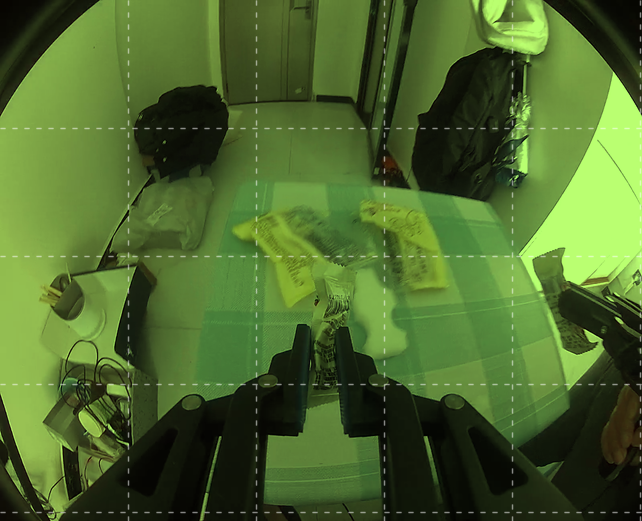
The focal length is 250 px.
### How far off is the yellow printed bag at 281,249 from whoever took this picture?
24.5 centimetres

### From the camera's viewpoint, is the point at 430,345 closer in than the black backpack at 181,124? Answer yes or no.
yes

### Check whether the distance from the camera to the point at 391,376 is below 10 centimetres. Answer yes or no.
no

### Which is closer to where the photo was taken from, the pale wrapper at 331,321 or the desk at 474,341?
the pale wrapper

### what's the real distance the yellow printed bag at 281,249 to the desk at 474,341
22.9 centimetres

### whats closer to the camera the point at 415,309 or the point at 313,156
the point at 415,309

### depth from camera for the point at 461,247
30.1 centimetres

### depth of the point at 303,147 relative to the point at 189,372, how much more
72.9 centimetres

